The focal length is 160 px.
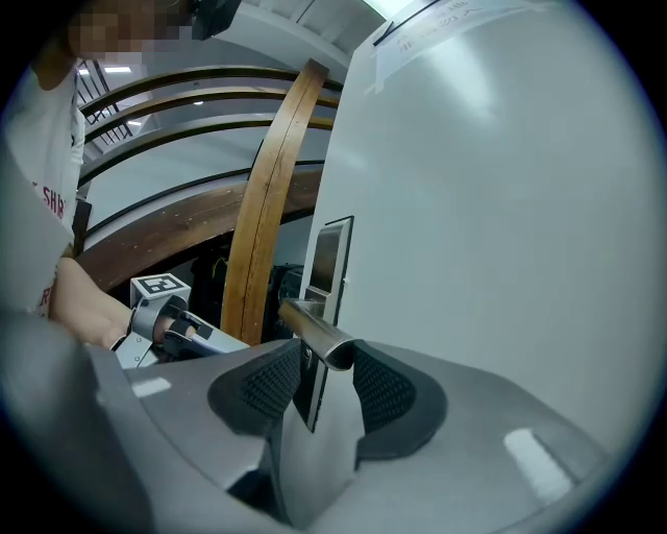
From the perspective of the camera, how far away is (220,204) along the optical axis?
57.3 centimetres

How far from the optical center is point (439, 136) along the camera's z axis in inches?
4.16

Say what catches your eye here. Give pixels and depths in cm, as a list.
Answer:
- handle (313,326): 12.2 cm

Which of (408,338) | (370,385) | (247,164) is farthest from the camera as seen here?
(247,164)

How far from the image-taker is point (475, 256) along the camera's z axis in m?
0.081

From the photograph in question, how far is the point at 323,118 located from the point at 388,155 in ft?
3.052

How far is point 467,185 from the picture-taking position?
87mm

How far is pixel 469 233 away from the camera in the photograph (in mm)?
86

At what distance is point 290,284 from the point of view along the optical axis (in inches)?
41.09

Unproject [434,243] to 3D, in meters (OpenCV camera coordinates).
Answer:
(0.078, -0.016, 0.108)

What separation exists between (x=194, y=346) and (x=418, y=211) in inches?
10.19

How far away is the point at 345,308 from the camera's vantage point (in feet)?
0.607

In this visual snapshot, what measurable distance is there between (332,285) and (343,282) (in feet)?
0.046

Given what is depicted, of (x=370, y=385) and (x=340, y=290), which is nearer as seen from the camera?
(x=370, y=385)

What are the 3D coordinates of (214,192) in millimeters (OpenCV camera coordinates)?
(-510, -313, 550)

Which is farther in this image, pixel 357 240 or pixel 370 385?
pixel 357 240

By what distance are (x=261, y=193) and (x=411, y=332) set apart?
2.064 ft

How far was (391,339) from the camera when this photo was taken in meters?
0.125
